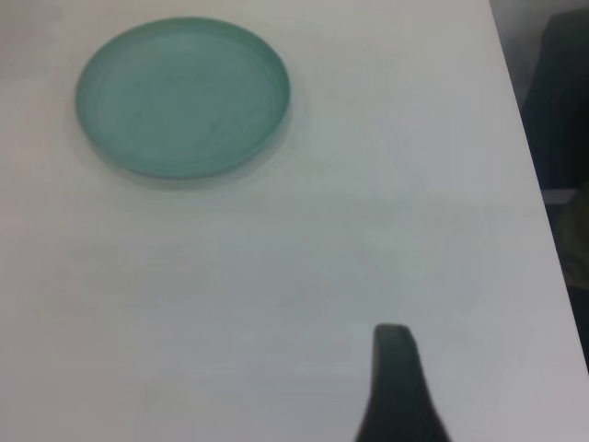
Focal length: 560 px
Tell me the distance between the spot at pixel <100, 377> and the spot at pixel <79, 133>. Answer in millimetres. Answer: about 240 mm
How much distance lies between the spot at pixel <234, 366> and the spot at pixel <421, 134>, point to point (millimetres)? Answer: about 292 mm
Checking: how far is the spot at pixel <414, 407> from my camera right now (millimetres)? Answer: about 92 mm
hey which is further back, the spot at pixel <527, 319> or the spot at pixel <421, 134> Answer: the spot at pixel <421, 134>
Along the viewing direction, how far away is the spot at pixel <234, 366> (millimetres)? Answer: about 429 mm
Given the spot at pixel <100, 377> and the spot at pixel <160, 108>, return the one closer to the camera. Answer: the spot at pixel <100, 377>
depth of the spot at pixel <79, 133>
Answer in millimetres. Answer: about 538 mm
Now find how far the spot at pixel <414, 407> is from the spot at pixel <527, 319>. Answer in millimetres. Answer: about 411 mm
